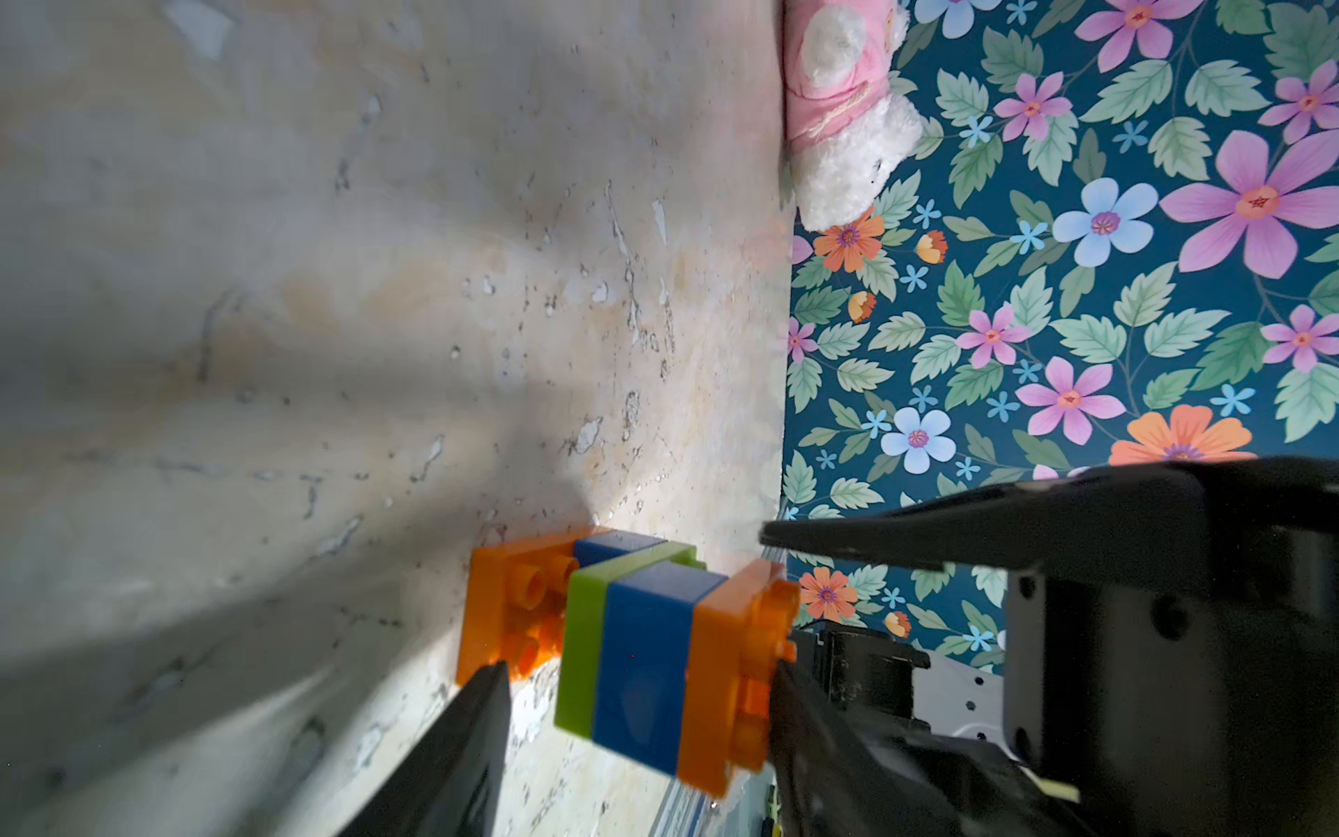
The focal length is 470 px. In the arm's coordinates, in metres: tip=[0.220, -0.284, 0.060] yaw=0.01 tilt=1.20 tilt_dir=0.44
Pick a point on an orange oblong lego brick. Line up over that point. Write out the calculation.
Orange oblong lego brick: at (746, 612)
Spot straight below the gripper: (646, 685)
Gap right in the picture: about 0.007 m
Gap up in the picture: about 0.015 m
Picture right, in the arm's axes = (cos(yaw), sin(yaw)) = (cos(0.01), sin(0.01)) = (1.000, 0.010)
Picture up, in the arm's axes = (-sin(yaw), cos(yaw)) = (-0.010, 1.000)
Move = gap right * picture right + gap up * picture up = 0.007 * (1.000, 0.010) + 0.015 * (-0.010, 1.000) = (0.007, 0.015) m
New position = tip + move = (0.220, -0.284) + (0.007, 0.015) = (0.227, -0.269) m
Length of the move = sqrt(0.007^2 + 0.015^2) = 0.017 m
Lined up to begin with (within 0.02 m)? 0.017 < 0.02, so yes
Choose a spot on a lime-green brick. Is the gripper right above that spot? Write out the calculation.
Lime-green brick: at (588, 585)
Spot straight below the gripper: (646, 685)
Gap right in the picture: about 0.000 m
Gap up in the picture: about 0.017 m
Picture right, in the arm's axes = (cos(yaw), sin(yaw)) = (cos(0.01), sin(0.01)) = (1.000, 0.010)
Picture up, in the arm's axes = (-sin(yaw), cos(yaw)) = (-0.010, 1.000)
Move = gap right * picture right + gap up * picture up = 0.000 * (1.000, 0.010) + 0.017 * (-0.010, 1.000) = (0.000, 0.017) m
New position = tip + move = (0.220, -0.284) + (0.000, 0.017) = (0.220, -0.267) m
Length of the move = sqrt(0.000^2 + 0.017^2) = 0.017 m
Lined up (within 0.02 m)? 0.017 < 0.02, so yes
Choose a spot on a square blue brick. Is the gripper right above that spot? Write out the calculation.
Square blue brick: at (653, 600)
Spot straight below the gripper: (646, 685)
Gap right in the picture: about 0.001 m
Gap up in the picture: about 0.016 m
Picture right, in the arm's axes = (cos(yaw), sin(yaw)) = (cos(0.01), sin(0.01)) = (1.000, 0.010)
Picture up, in the arm's axes = (-sin(yaw), cos(yaw)) = (-0.010, 1.000)
Move = gap right * picture right + gap up * picture up = 0.001 * (1.000, 0.010) + 0.016 * (-0.010, 1.000) = (0.001, 0.016) m
New position = tip + move = (0.220, -0.284) + (0.001, 0.016) = (0.221, -0.268) m
Length of the move = sqrt(0.001^2 + 0.016^2) = 0.016 m
Lined up (within 0.02 m)? 0.016 < 0.02, so yes
